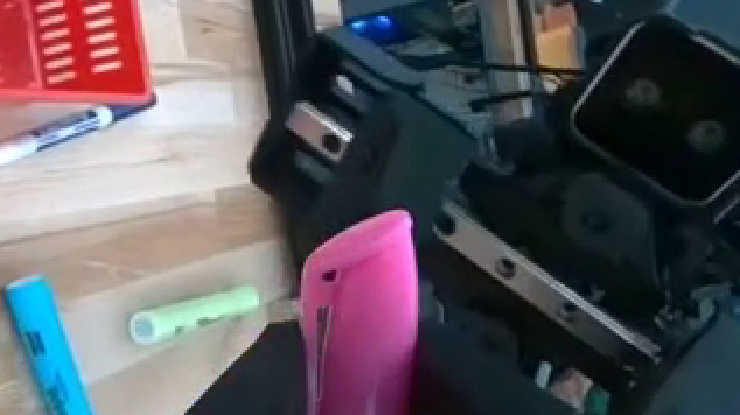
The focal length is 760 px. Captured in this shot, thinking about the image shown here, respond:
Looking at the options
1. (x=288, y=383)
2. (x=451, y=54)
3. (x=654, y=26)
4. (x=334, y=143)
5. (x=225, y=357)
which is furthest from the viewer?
(x=451, y=54)

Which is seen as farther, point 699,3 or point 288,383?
point 699,3

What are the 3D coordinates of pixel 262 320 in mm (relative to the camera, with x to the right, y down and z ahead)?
(-79, 82, 544)

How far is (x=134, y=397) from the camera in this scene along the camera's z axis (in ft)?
1.31

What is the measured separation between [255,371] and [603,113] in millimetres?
152

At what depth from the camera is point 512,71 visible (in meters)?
1.78

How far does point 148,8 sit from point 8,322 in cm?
22.6

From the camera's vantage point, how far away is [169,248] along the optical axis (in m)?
0.45

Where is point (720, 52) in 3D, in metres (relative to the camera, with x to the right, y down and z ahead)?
(0.082, -0.037, 0.189)

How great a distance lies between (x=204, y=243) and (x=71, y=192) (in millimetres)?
121

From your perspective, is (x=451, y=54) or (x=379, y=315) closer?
(x=379, y=315)

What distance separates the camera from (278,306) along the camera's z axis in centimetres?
56.8

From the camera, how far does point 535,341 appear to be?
8.02 inches

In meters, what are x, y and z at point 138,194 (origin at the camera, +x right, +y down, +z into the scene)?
(-0.135, -0.007, 0.429)

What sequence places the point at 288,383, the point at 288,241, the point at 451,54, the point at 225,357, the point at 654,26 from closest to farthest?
the point at 288,383
the point at 654,26
the point at 225,357
the point at 288,241
the point at 451,54

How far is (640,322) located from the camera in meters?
0.20

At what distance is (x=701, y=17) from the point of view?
0.19 meters

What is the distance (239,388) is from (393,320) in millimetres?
24

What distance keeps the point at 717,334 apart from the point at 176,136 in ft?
1.18

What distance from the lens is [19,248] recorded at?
1.116 feet

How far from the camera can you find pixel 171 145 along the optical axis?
1.529 ft

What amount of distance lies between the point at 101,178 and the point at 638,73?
0.963ft

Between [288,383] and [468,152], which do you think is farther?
[468,152]
